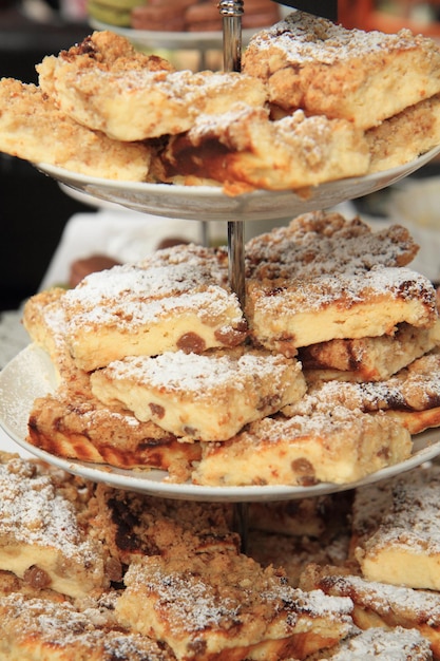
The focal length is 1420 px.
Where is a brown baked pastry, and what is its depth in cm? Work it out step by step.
Location: (140, 94)
Endpoints: (41, 86), (263, 102)
Apparent size = sqrt((263 - 41)**2 + (102 - 86)**2) = 223 px
Real size ~ 8.5 cm
Distance from the camera = focal length * real size / apparent size = 1420 * 8.5 / 223 = 54.1 cm
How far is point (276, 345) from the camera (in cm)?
60.2
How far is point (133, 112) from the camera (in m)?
0.537
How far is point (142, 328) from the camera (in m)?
0.596
